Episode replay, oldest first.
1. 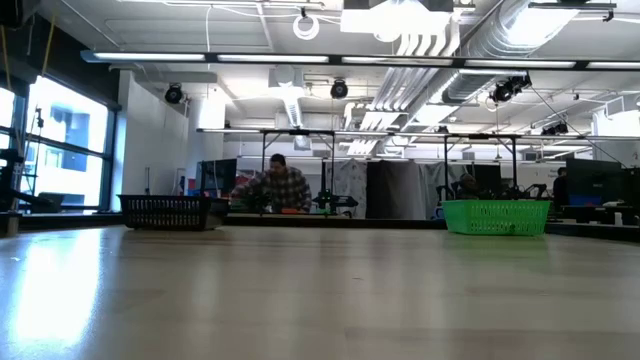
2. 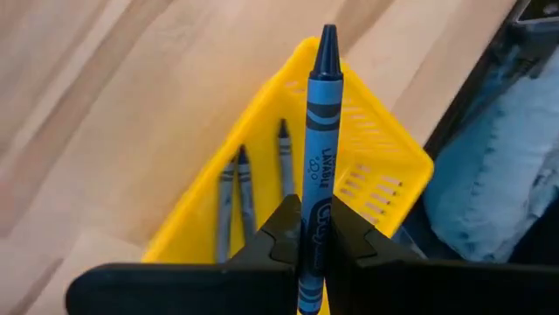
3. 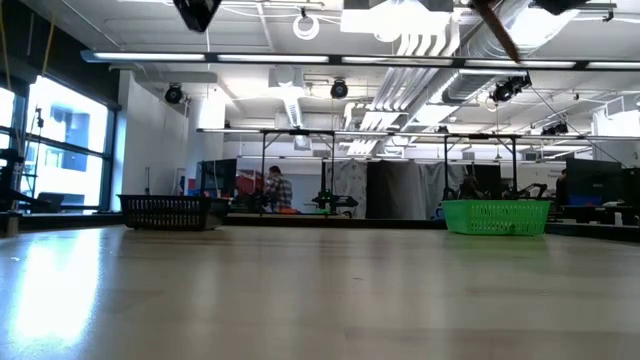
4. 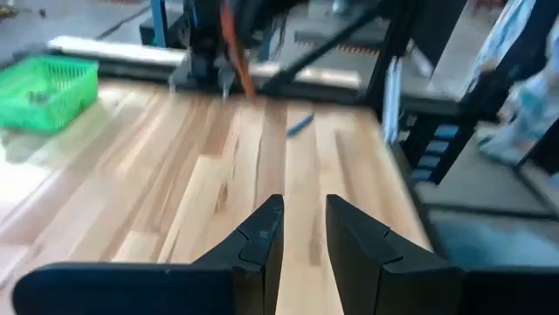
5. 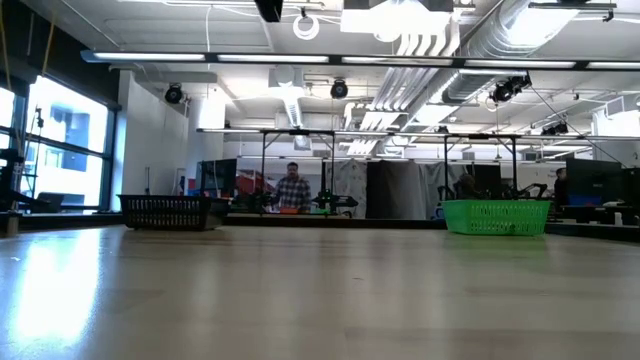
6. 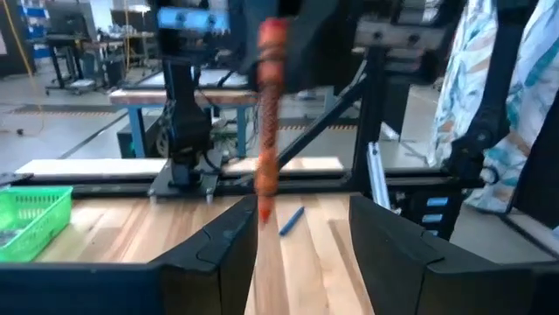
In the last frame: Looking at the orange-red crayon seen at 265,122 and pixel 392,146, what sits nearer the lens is the orange-red crayon seen at 265,122.
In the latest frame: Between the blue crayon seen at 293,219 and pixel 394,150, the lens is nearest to the blue crayon seen at 293,219.
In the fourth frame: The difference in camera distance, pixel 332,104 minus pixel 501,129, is -1.357 meters.
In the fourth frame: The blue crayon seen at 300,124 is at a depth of 0.533 meters.
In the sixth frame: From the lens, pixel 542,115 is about 1.691 meters away.
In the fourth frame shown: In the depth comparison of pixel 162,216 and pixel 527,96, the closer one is pixel 162,216.
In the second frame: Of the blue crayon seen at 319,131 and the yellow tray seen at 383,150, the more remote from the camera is the yellow tray.
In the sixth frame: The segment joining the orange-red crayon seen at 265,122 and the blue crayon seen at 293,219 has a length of 0.403 meters.
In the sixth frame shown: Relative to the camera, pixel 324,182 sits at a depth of 0.606 meters.
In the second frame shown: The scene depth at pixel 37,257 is 0.149 meters.
